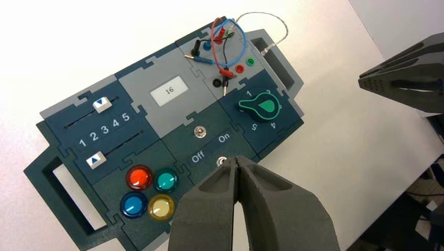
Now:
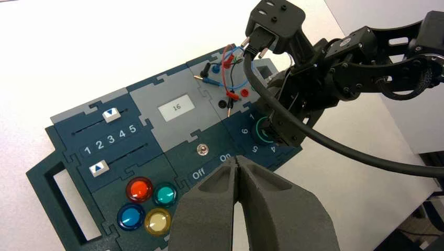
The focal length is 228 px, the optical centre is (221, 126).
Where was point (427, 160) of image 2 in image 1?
[435, 122]
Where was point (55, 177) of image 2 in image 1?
[54, 171]
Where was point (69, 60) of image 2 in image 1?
[53, 50]
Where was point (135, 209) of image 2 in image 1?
[137, 197]
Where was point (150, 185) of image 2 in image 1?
[150, 173]
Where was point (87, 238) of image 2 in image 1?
[94, 228]
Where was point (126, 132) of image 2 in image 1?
[119, 120]
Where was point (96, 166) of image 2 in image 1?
[93, 158]
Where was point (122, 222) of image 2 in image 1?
[125, 211]
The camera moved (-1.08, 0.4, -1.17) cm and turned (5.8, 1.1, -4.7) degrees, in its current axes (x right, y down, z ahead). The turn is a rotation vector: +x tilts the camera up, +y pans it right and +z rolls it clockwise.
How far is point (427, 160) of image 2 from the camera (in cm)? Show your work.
In image 1: (435, 122)
Lens distortion: small
Without the rotation = (435, 122) rotated by (-5.8, -1.1, 4.7) degrees = (427, 162)
Parallax in y = 162 - 160 = 2 px, too small to triangulate
Depth by eye: about 56.6 cm
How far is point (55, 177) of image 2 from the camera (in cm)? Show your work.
In image 1: (54, 171)
Lens distortion: small
Without the rotation = (54, 171) rotated by (-5.8, -1.1, 4.7) degrees = (39, 182)
Parallax in x = 39 - 55 = -16 px
Pixels from centre = 39 - 221 = -182 px
Depth = (focal length * move right - pixels from centre * move ahead) / parallax = (228 * (-1.08) - (-182) * (-1.17)) / (-16) = (-246.24 - 212.94) / (-16) = -459.18 / (-16) = 28.7 cm
